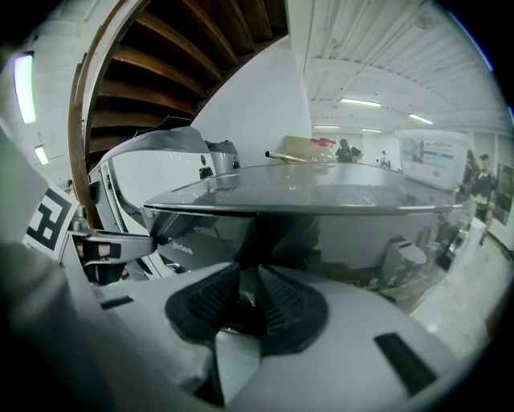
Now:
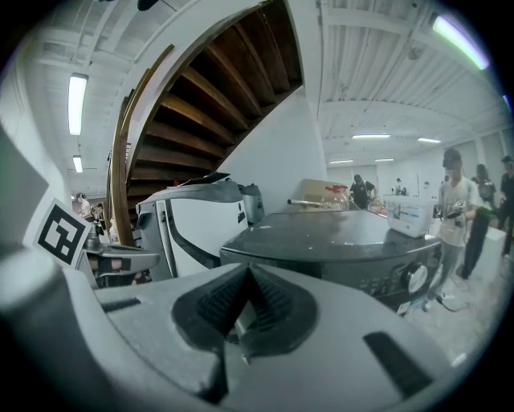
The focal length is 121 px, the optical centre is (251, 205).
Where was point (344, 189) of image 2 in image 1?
[332, 144]
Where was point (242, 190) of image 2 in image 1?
[214, 146]
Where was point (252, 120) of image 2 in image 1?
[227, 70]
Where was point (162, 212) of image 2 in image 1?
[107, 177]
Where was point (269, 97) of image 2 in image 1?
[247, 45]
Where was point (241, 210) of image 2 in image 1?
[206, 165]
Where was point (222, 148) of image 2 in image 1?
[191, 104]
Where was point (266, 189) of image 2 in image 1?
[243, 147]
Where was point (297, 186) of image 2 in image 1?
[279, 143]
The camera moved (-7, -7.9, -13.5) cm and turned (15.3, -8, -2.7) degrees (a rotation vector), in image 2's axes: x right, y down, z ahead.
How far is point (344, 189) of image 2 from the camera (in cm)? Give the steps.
In image 1: (332, 144)
Lens distortion: too large to triangulate
Estimated depth: about 85.5 cm
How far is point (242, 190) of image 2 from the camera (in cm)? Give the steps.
In image 1: (214, 146)
Lens distortion: too large to triangulate
Estimated depth: about 122.2 cm
